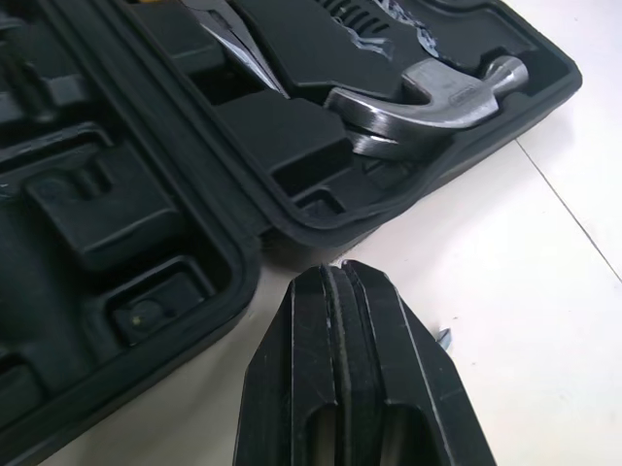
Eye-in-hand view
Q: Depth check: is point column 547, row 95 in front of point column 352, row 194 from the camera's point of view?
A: no
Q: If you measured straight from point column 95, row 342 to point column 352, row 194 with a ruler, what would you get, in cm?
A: 9.3
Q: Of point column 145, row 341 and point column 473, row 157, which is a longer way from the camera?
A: point column 473, row 157
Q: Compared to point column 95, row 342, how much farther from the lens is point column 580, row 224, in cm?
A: 10.9
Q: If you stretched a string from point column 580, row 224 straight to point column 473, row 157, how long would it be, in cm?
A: 9.6
